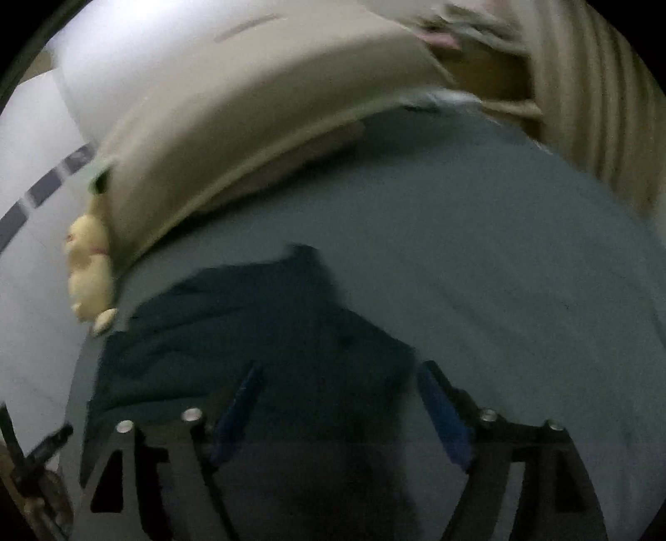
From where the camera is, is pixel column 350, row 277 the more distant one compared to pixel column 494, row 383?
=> yes
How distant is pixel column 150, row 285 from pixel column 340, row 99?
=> about 600mm
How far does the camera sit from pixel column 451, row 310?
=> about 293mm
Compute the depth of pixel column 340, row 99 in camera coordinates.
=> about 333mm
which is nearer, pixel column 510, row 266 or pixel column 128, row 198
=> pixel column 510, row 266
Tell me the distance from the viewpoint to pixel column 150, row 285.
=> about 522mm
